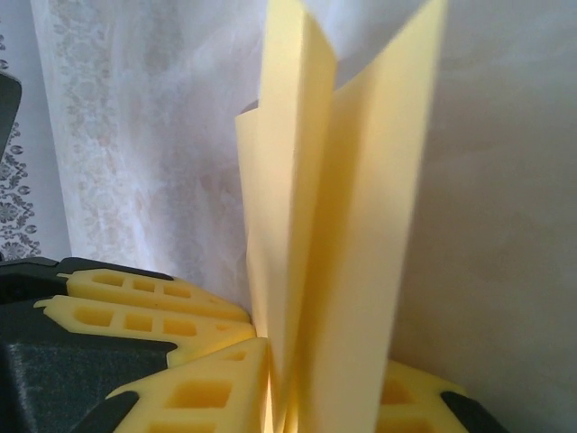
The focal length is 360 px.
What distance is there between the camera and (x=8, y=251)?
516mm

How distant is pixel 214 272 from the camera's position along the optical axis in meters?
0.149

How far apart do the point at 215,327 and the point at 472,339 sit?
0.241ft

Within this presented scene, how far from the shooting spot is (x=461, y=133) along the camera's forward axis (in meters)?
0.062

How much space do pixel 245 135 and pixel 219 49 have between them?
1.28 inches

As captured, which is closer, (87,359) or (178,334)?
(87,359)

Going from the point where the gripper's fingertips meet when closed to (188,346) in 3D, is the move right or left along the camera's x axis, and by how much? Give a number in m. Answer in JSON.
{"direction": "left", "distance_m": 0.027}

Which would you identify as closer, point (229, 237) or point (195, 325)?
point (195, 325)

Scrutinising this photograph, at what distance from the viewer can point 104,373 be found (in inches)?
3.26

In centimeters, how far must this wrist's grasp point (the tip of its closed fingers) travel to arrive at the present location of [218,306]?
4.4

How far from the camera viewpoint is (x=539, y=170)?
2.12 inches

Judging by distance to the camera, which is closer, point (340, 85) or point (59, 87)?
point (340, 85)

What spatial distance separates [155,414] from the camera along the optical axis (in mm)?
57

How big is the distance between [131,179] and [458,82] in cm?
20.6

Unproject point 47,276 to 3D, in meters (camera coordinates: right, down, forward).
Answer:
(-0.076, 0.018, 0.111)

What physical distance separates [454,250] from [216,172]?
92mm

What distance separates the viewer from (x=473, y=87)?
0.059 metres

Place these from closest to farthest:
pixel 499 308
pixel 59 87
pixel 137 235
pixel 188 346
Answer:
1. pixel 499 308
2. pixel 188 346
3. pixel 137 235
4. pixel 59 87

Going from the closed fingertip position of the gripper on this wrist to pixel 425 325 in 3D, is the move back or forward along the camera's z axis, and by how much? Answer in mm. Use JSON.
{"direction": "back", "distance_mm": 20}

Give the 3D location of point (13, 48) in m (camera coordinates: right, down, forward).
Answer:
(-0.392, -0.246, 0.501)

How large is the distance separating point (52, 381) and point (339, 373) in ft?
0.212

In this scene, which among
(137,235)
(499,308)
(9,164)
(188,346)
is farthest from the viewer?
(9,164)

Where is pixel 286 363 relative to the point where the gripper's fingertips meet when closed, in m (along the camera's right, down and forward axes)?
(-0.001, -0.001, -0.008)

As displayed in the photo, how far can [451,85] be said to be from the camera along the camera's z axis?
6.2 centimetres

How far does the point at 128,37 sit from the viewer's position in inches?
7.42

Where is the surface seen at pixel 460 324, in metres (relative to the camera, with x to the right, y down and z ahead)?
(0.033, 0.020, 0.068)
